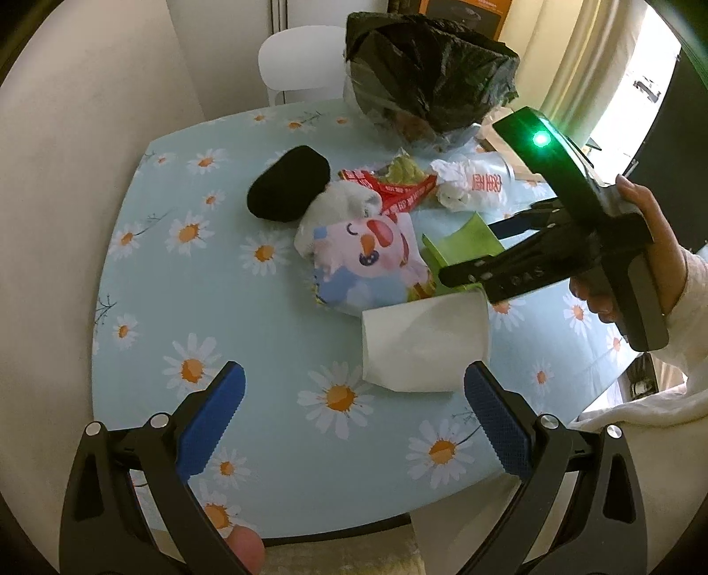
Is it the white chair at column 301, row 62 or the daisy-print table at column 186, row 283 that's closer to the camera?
daisy-print table

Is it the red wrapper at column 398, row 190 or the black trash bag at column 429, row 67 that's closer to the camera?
black trash bag

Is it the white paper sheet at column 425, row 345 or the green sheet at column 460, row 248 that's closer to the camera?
white paper sheet

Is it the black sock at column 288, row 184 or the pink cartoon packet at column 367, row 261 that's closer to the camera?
pink cartoon packet

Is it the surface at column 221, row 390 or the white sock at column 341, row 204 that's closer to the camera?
surface at column 221, row 390

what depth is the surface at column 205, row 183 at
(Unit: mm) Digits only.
303

